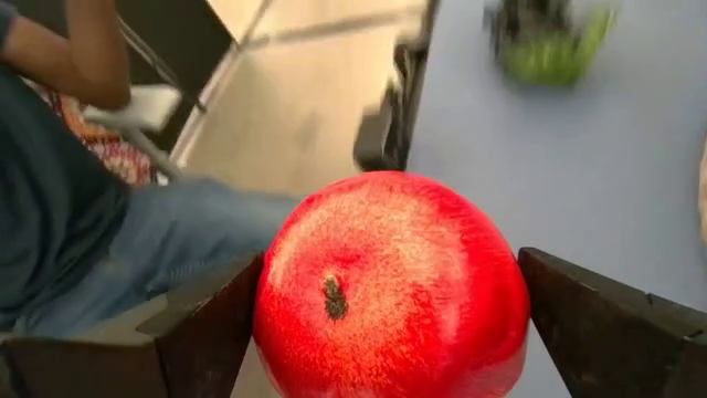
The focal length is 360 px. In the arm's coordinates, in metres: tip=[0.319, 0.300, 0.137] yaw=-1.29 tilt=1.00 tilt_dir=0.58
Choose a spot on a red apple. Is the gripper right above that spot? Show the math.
Red apple: pixel (393, 289)
Spot straight below the gripper: (389, 261)
Offset right in the picture ≈ 0.008 m
Offset up in the picture ≈ -0.018 m
Picture right, in the arm's axes = (cos(yaw), sin(yaw)) = (cos(-1.29), sin(-1.29)) = (0.277, -0.961)
Picture up, in the arm's axes = (-sin(yaw), cos(yaw)) = (0.961, 0.277)
Move = offset right × picture right + offset up × picture up = 0.008 × (0.277, -0.961) + (-0.018) × (0.961, 0.277) = (-0.015, -0.013) m
Goal = tip + move = (0.319, 0.300) + (-0.015, -0.013) = (0.304, 0.287) m
Length of the move = √((-0.015)² + (-0.013)²) = 0.01985 m
Lined up (within 0.02 m)? 0.01985 < 0.02, so yes
